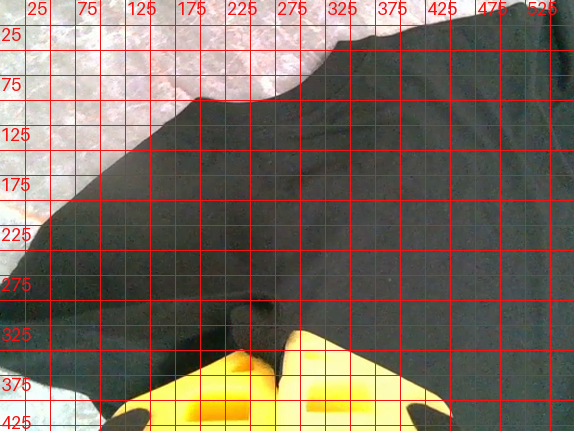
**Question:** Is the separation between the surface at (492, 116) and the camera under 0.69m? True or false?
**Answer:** true

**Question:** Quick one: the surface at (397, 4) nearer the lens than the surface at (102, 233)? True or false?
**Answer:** false

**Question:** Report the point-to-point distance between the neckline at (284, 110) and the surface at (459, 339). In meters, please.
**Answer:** about 0.234m

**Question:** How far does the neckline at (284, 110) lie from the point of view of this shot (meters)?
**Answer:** about 0.308m

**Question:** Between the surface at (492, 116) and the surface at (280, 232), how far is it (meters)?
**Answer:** about 0.231m

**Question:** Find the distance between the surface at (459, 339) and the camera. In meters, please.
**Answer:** about 0.356m

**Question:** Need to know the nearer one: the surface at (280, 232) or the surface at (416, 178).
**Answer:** the surface at (280, 232)

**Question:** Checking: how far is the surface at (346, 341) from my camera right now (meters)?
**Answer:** about 0.316m

